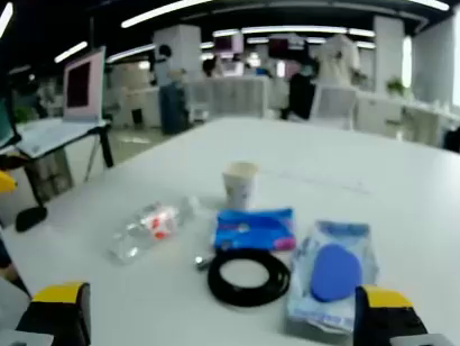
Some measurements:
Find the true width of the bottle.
5.9 centimetres
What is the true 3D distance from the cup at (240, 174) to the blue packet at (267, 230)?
13.1 centimetres
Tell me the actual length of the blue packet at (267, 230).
12.6 centimetres
